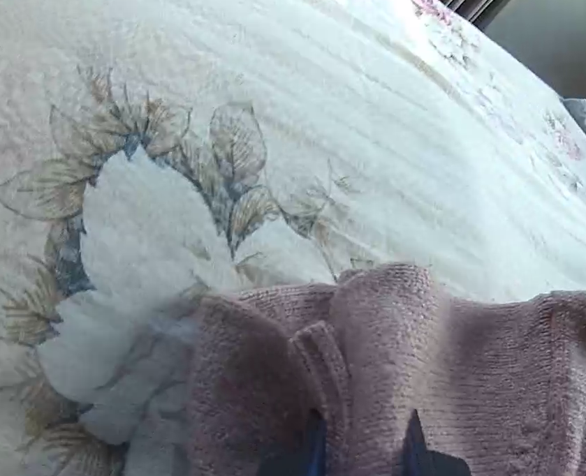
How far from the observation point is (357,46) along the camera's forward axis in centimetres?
37.4

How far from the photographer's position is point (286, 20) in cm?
32.1

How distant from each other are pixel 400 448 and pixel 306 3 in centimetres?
39.5

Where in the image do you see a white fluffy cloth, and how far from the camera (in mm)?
(130,294), 148 mm

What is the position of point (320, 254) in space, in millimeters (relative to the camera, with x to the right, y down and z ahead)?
(13, 8, 205)

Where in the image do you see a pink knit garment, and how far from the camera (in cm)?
[501,364], 14.0 cm

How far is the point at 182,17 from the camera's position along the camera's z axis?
0.242m

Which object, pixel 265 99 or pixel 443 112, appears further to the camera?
pixel 443 112

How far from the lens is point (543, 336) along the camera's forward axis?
13.8 centimetres

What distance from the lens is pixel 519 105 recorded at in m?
0.722

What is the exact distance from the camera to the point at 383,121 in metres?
0.308

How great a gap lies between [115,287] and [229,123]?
0.107m

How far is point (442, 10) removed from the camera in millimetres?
751

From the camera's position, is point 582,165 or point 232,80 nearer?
point 232,80

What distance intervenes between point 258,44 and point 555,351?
255 millimetres

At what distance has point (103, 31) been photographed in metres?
0.199

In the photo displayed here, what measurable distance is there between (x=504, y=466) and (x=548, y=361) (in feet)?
0.142

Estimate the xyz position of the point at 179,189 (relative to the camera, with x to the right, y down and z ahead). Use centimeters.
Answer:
(-4.9, -2.2, 18.0)

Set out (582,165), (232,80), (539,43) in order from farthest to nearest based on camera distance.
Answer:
(539,43) → (582,165) → (232,80)

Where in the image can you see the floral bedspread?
[12, 71]
